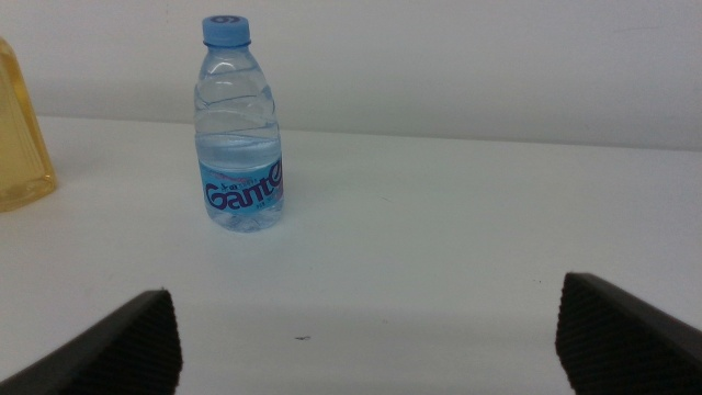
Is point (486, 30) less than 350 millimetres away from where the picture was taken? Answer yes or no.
no
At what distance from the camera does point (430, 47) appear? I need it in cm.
approx. 59.2 centimetres
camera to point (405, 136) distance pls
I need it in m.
approx. 0.648 metres
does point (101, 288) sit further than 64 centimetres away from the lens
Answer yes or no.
no
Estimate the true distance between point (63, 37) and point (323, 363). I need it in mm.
approx. 517 millimetres
